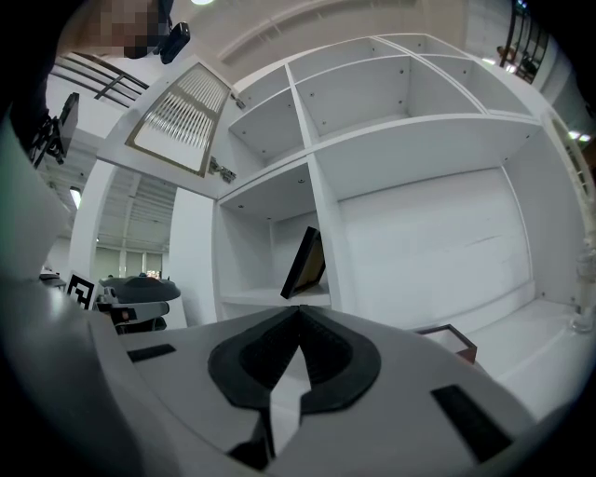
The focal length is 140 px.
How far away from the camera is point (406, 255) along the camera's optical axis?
0.342 meters

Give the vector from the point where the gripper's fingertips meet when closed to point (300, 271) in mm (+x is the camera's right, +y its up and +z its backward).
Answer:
(8, 3, -96)

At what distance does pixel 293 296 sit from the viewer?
217 millimetres

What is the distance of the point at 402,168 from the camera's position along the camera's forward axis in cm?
28.8

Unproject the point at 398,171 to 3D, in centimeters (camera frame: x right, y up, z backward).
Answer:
(25.6, 17.0, -30.2)

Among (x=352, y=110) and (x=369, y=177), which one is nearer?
(x=369, y=177)

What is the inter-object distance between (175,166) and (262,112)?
0.346 meters

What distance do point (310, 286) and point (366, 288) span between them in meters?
0.197

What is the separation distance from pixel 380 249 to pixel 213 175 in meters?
0.524

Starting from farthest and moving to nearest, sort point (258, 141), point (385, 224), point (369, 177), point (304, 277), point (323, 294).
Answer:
1. point (258, 141)
2. point (385, 224)
3. point (369, 177)
4. point (304, 277)
5. point (323, 294)

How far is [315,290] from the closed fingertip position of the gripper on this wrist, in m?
0.161

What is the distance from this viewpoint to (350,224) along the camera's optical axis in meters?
0.426

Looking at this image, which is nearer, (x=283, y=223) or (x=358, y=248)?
(x=358, y=248)

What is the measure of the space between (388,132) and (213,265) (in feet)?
1.520

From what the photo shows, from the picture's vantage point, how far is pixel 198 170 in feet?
0.991

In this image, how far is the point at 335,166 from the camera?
278mm

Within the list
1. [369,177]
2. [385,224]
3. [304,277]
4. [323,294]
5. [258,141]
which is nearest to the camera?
[323,294]

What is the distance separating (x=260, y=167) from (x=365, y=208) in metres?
0.468

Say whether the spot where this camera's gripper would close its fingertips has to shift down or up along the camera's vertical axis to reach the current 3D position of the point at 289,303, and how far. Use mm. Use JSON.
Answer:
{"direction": "down", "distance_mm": 53}

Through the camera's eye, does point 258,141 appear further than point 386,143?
Yes

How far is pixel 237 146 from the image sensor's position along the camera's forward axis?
45.4 cm

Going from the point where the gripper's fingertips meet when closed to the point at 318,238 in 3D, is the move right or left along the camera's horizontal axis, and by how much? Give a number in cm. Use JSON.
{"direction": "right", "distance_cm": 3.6}

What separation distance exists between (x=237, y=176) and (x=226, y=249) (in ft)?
0.842

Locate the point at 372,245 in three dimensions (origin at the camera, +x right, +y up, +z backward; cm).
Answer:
(21.5, -2.4, -38.9)

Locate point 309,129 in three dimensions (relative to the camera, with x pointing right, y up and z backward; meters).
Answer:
(0.023, 0.243, -0.273)

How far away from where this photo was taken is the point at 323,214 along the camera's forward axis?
0.211 meters

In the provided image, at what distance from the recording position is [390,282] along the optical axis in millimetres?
350
